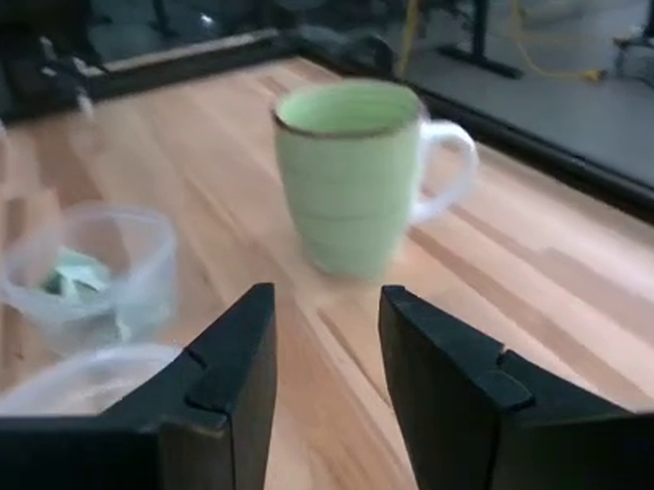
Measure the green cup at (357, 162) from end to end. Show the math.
True size ≈ 11.2 cm
Edges: (291, 93), (414, 223)
Size in the image = √((414 − 291)² + (223 − 93)²) = 179 px
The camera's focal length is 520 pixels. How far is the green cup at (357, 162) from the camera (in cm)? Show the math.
Depth = focal length × true size ÷ size in the image = 520 × 11.2 ÷ 179 = 32.5 cm
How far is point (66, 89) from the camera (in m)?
0.656
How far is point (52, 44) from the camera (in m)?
0.649
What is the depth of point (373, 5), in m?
3.952
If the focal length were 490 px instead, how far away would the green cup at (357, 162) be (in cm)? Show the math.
Depth = focal length × true size ÷ size in the image = 490 × 11.2 ÷ 179 = 30.7 cm
